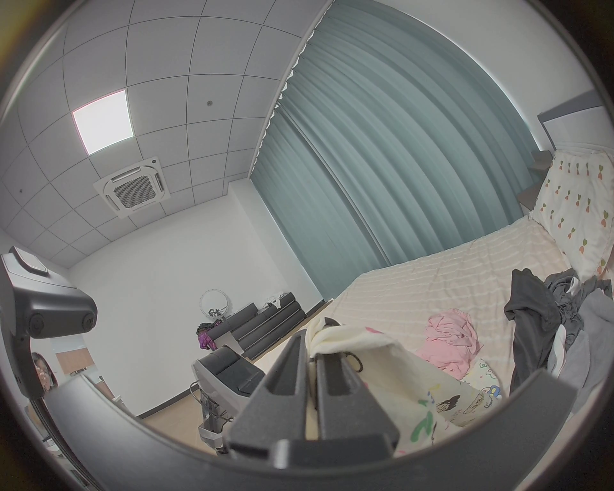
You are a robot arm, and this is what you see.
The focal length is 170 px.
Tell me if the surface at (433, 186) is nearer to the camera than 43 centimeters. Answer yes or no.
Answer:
no
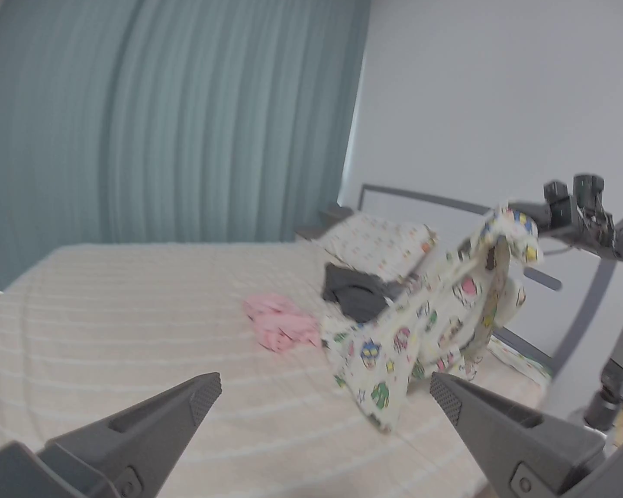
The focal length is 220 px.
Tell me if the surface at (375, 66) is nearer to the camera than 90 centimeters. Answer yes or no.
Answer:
no
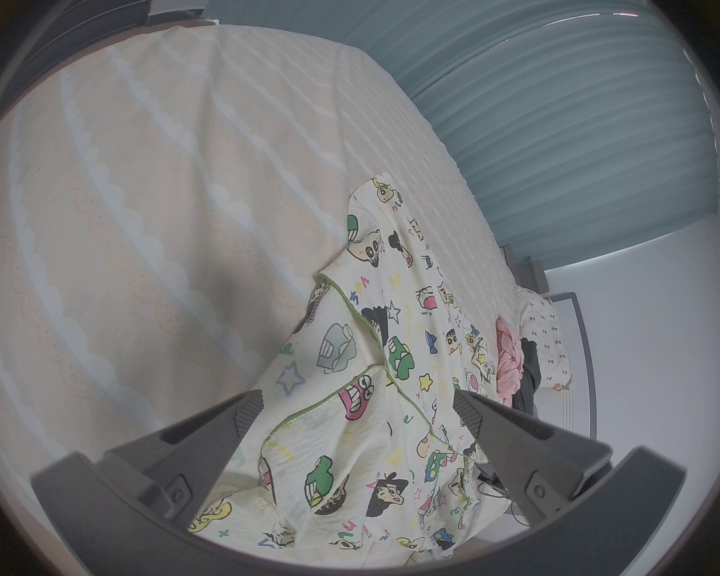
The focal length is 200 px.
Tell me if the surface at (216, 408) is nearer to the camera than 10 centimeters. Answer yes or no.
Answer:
yes
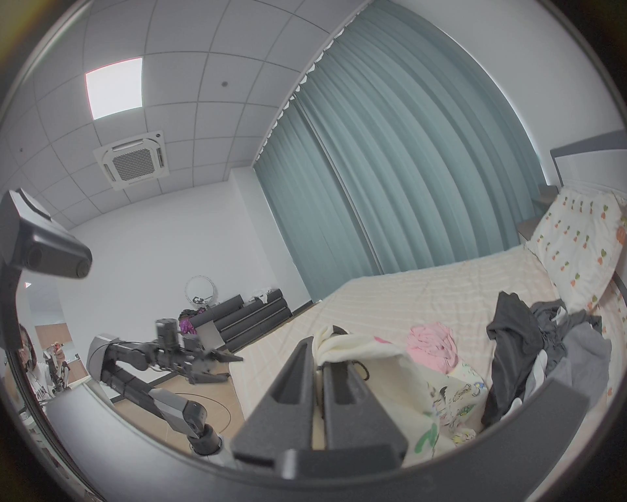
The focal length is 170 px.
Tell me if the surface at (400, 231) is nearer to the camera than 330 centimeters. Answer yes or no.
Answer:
yes
